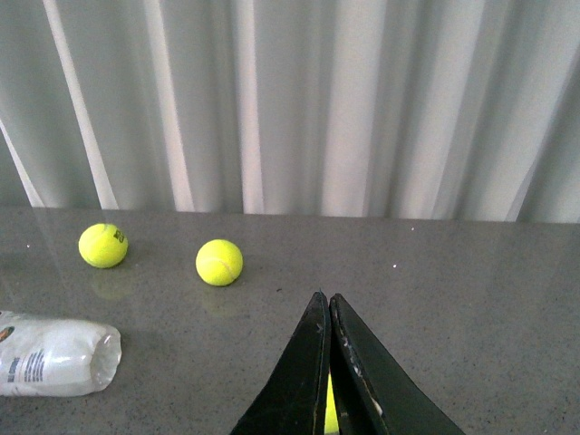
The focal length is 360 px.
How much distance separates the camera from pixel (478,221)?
28.3 in
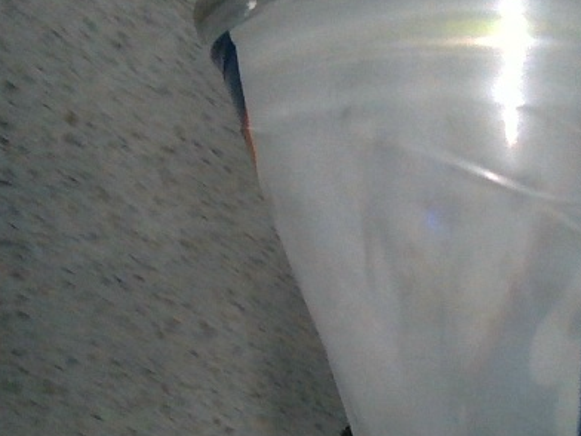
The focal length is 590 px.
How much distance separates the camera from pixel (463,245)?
2.4 in
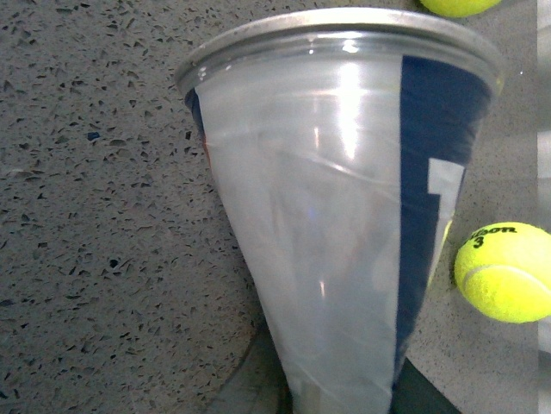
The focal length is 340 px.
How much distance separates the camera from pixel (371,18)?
2.1 in
